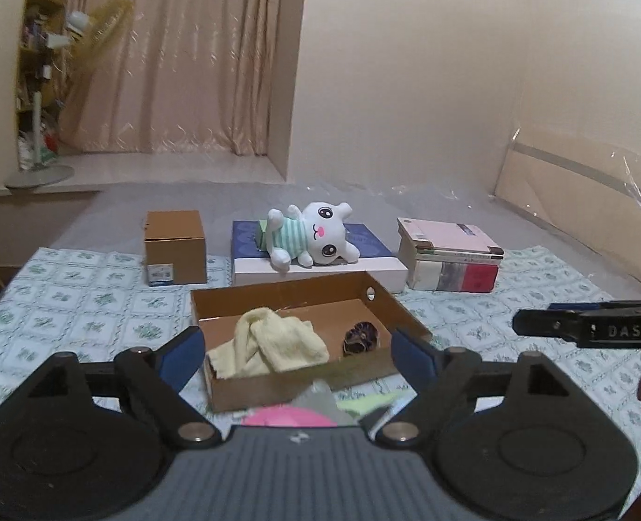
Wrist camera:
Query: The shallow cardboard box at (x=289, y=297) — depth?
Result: 24.6 inches
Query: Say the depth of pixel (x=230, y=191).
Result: 48.8 inches
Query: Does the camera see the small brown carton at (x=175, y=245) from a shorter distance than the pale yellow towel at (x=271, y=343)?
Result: No
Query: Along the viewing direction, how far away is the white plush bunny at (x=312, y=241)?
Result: 25.9 inches
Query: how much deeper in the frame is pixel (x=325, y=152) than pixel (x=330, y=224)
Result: 32.0 inches
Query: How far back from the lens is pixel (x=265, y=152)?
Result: 80.0 inches
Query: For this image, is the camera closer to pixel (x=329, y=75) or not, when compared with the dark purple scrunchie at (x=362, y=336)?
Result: No
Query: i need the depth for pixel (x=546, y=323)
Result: 7.5 inches
